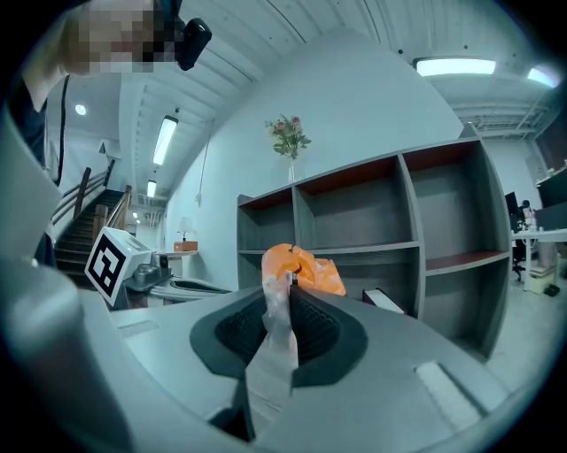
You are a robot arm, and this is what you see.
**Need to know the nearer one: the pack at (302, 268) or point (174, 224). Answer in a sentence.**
Looking at the pack at (302, 268) and point (174, 224), the camera sits closer to the pack at (302, 268).

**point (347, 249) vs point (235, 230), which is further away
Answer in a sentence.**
Out of point (347, 249) and point (235, 230), the one further from the camera is point (235, 230).

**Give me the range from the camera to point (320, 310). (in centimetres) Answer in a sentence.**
Judging by eye, point (320, 310) is 7.0 centimetres from the camera.

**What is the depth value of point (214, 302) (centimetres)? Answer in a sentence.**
From the viewpoint of this photo, point (214, 302) is 6.6 centimetres away.

